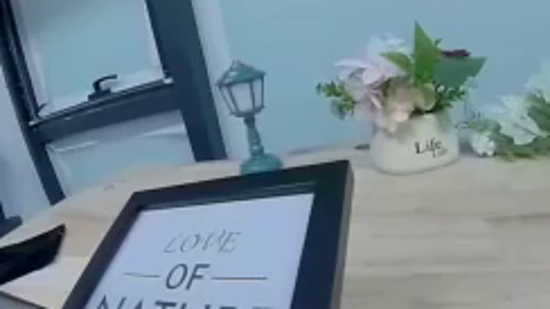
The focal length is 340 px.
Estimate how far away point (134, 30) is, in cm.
101.5
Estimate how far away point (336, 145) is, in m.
0.634
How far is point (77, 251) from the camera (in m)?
0.419
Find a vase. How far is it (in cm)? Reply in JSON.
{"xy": [427, 143], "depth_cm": 42.4}
